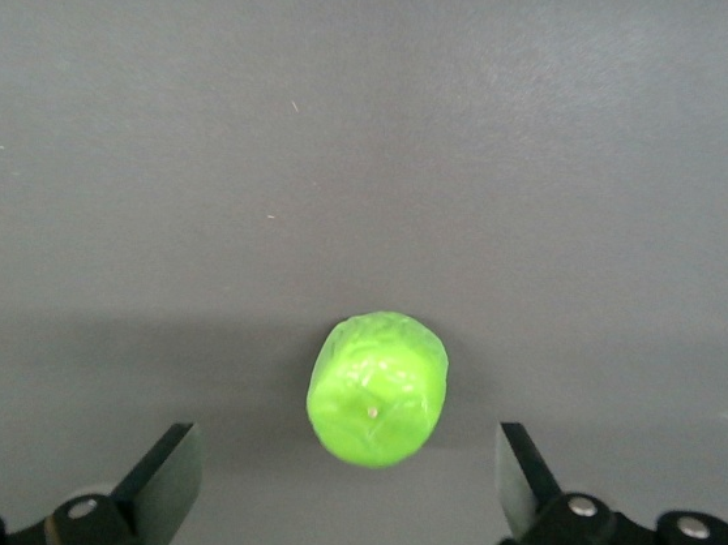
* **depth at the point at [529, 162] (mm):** 285
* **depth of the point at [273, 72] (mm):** 284
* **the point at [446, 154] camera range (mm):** 286
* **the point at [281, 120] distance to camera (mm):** 287
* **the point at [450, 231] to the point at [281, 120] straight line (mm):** 116
